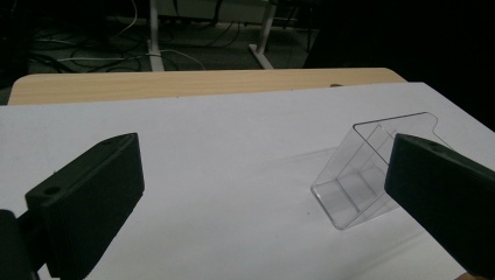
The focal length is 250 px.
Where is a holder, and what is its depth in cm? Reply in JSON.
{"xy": [374, 172], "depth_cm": 22.0}
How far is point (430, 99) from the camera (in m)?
0.555
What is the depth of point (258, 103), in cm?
40.2
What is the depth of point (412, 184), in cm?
8.4
